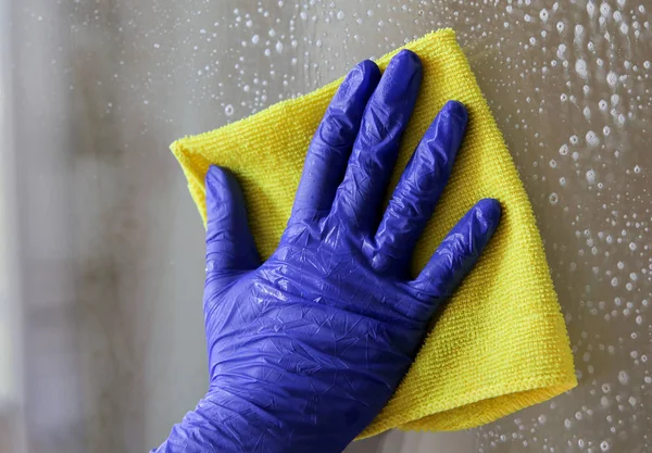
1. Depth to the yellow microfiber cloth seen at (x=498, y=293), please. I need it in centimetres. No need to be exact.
41
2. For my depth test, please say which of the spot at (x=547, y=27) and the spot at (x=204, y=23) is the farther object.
spot at (x=204, y=23)
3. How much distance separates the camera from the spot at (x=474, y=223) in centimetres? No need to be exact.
41
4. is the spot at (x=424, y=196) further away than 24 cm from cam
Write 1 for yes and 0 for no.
1
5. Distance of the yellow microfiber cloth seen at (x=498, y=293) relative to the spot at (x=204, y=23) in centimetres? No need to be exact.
25
